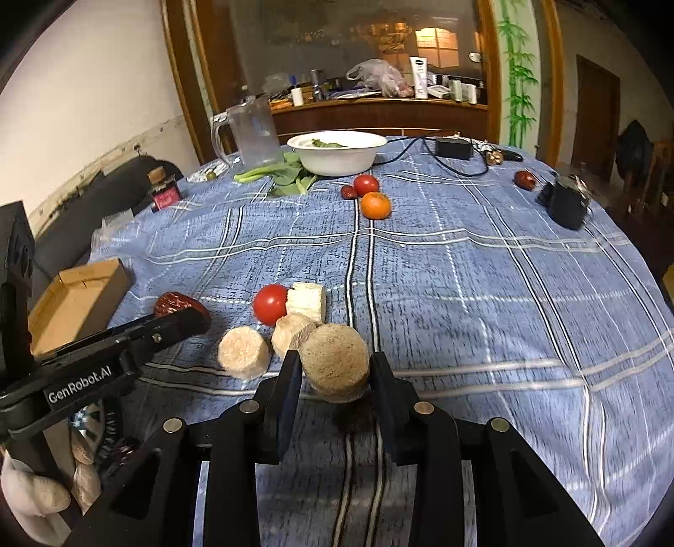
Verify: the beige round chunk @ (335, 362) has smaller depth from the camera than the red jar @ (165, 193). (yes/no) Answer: yes
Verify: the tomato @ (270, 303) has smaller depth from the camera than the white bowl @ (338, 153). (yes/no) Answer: yes
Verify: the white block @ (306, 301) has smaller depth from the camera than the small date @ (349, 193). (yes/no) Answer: yes
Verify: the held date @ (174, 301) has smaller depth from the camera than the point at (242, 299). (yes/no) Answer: yes
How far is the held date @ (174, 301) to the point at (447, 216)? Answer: That's roughly 271 millimetres.
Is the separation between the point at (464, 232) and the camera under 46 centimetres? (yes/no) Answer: yes
